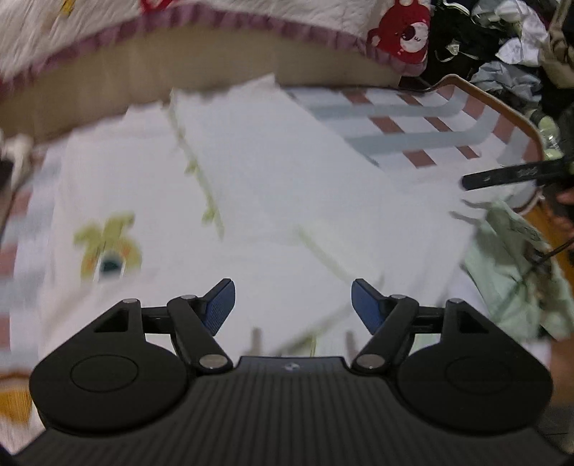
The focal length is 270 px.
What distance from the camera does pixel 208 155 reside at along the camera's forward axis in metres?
0.414

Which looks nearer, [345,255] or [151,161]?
[345,255]

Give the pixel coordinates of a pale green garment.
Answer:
(509, 265)

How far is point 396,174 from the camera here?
1.472 ft

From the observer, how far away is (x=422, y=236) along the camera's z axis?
13.70 inches

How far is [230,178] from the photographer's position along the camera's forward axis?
15.24 inches

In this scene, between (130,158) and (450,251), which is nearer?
(450,251)

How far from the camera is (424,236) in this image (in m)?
0.348

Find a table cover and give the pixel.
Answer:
[412, 121]

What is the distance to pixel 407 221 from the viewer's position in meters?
0.363

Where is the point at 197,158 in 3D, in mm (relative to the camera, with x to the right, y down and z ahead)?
(-148, -105, 407)

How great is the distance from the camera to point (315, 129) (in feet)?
1.610

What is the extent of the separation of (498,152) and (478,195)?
0.291 m

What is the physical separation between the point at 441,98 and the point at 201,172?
2.606 ft

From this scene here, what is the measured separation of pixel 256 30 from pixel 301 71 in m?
0.174

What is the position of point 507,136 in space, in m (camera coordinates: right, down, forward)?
(0.601, -0.241, 0.529)

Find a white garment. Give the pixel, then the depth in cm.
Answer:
(272, 186), 38.5 cm

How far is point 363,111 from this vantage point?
1.921ft

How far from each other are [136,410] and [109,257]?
0.320m

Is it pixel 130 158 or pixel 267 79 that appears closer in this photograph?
pixel 130 158
